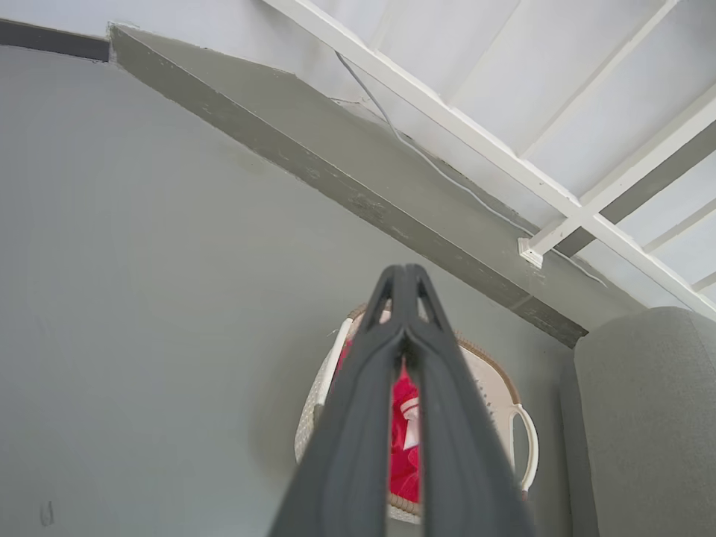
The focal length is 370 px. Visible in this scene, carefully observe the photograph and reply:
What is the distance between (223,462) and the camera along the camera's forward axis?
17.68 inches

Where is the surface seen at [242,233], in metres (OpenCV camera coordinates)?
(-0.199, -0.062, 0.651)

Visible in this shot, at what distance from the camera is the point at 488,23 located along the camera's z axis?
656 mm

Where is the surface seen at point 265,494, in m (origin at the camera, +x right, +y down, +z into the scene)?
(-0.109, 0.268, 0.447)

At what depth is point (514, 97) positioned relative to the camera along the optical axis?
72.9cm

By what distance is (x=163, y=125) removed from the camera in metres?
0.710

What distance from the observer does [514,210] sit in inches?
42.97

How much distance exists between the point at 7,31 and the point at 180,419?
2.424 ft

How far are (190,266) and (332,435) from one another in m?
0.571

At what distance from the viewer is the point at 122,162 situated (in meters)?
0.623

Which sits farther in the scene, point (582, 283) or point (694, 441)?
point (582, 283)

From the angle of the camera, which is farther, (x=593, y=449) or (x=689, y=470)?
(x=593, y=449)

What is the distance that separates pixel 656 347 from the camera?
0.555 metres

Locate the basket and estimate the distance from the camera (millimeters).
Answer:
(491, 380), 541 millimeters

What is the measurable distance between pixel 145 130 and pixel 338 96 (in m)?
0.471

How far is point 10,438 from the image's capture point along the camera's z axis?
0.380m

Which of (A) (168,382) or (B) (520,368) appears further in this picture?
(B) (520,368)

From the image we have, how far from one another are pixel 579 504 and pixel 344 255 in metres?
0.578
